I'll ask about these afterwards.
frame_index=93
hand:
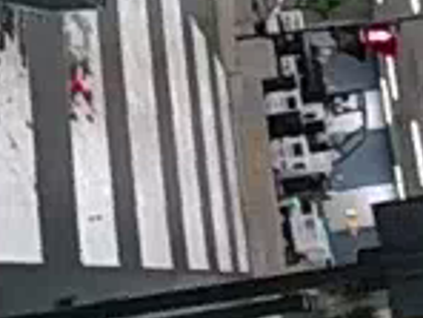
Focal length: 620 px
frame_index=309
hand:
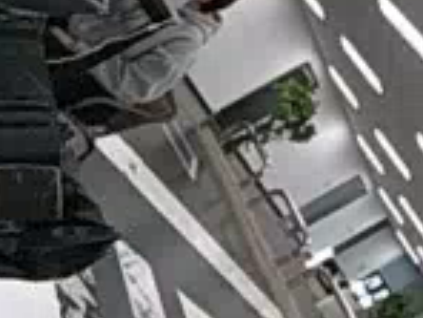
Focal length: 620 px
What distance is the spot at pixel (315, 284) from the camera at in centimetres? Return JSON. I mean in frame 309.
{"result_cm": 746}

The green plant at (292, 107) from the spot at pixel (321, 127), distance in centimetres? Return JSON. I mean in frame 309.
{"result_cm": 57}

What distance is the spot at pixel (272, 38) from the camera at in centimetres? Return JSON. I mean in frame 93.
{"result_cm": 728}

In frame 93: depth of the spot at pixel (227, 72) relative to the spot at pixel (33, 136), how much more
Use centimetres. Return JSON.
{"result_cm": 459}

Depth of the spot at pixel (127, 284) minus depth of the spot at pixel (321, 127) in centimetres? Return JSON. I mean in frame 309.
{"result_cm": -423}

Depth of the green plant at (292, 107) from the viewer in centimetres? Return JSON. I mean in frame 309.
{"result_cm": 717}

